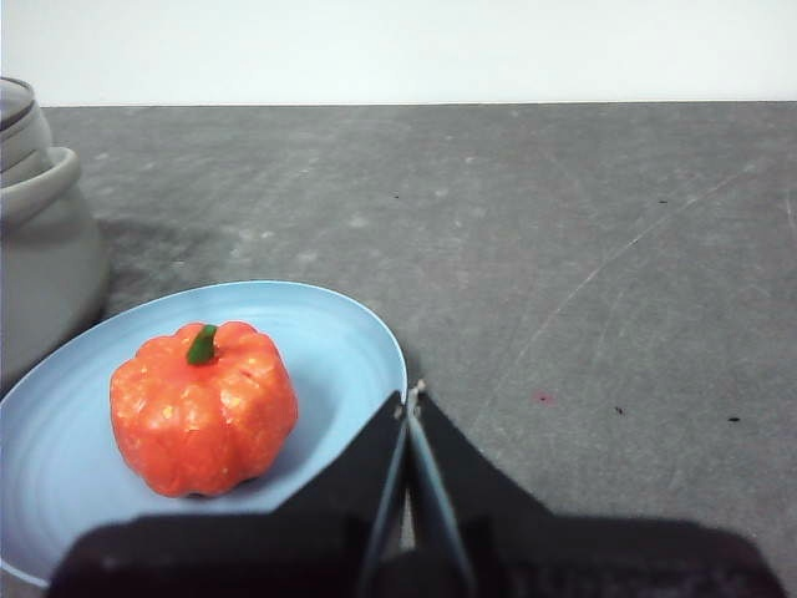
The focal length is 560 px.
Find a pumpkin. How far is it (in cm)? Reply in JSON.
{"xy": [203, 406], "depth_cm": 22.8}
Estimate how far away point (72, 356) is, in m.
0.32
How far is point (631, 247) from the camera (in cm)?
41.2
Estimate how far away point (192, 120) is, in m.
0.76
